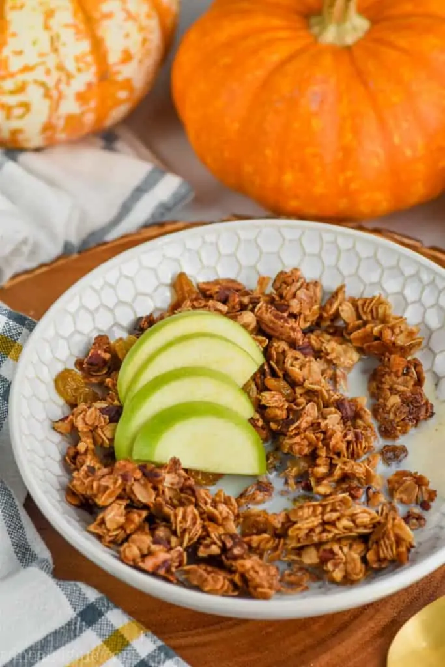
Operator: How far do you reckon the spot at (x=326, y=500) is from the granola seen at (x=299, y=454)? Use millimeters. Number only.
Robot: 30
Operator: please estimate depth for the pecan piece seen at (x=212, y=580)
Use millimeters. Number only.
Robot: 451
Operator: What's the range from the camera to the granola seen at (x=299, y=454)? Use millimeters. Number only.
Robot: 499
Operator: More than 890 millimeters between the camera and the spot at (x=134, y=568)?
Robot: No
Operator: I need to know which of the spot at (x=294, y=2) and the spot at (x=405, y=404) is farther from the camera.
Robot: spot at (x=294, y=2)
Operator: How far is the spot at (x=326, y=500) from where the picture was taken? Use millimeters. Number only.
Robot: 474
Operator: Based on this photo, what's the distance between the pecan piece seen at (x=212, y=580) and the spot at (x=134, y=568)? Use millimeters. Number only.
Robot: 29
